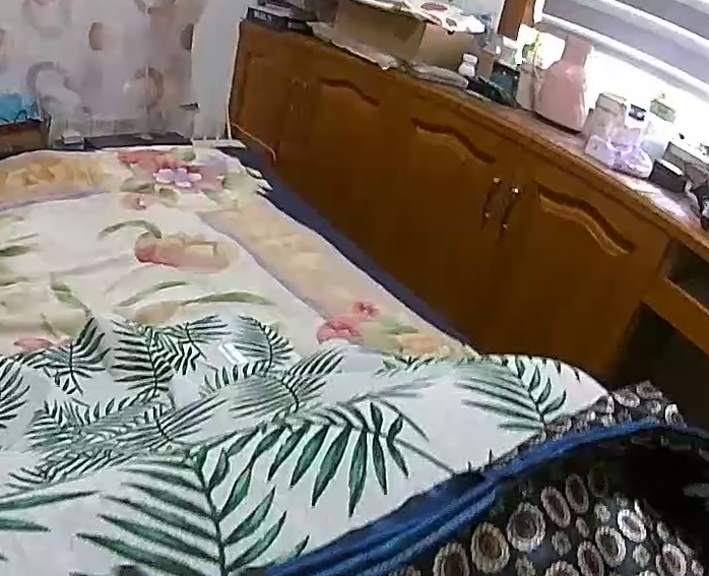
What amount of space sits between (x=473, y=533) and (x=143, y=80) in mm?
1907

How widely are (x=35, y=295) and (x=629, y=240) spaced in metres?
1.08

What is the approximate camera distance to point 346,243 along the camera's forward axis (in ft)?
3.84

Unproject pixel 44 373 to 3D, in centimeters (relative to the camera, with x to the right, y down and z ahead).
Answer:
(-30.6, 7.8, 56.1)

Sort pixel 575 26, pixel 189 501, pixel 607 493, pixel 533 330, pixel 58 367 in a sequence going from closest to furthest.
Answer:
pixel 189 501, pixel 607 493, pixel 58 367, pixel 533 330, pixel 575 26

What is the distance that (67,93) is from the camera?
1.68 meters

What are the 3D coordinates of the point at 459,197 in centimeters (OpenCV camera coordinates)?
(25.8, -22.2, 149.3)

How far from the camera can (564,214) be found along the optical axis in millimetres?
1294

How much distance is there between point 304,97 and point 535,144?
0.78 metres

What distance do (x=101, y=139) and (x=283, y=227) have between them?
0.90 metres

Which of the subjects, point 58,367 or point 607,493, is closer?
point 607,493

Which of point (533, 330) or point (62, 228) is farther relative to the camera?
point (533, 330)

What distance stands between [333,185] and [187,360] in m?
1.21

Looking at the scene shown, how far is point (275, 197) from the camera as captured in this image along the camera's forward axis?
4.079 ft

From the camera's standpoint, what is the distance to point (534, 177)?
4.400 feet

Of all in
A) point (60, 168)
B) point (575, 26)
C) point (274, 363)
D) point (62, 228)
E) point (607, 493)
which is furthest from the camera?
point (575, 26)

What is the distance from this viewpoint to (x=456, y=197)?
1.50m

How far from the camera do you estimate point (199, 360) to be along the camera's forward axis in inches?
27.65

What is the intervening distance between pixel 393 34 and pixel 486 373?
1.45 meters

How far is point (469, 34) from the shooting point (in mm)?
1638

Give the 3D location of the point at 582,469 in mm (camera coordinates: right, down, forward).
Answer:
(100, 71, 247)

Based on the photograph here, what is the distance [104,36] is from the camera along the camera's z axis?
1670 mm

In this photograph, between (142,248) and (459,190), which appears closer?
(142,248)
